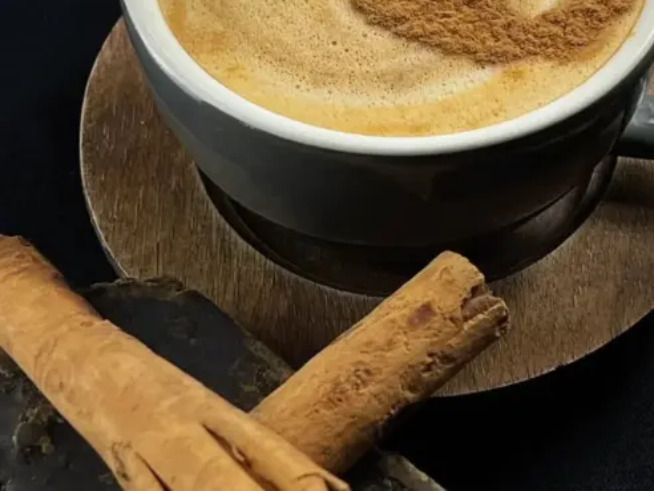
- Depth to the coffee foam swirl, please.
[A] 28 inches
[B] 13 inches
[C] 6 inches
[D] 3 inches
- [B]
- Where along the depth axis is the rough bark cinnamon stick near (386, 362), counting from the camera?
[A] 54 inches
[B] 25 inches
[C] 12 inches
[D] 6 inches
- [C]
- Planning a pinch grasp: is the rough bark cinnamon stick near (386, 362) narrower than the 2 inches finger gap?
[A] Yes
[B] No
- [A]
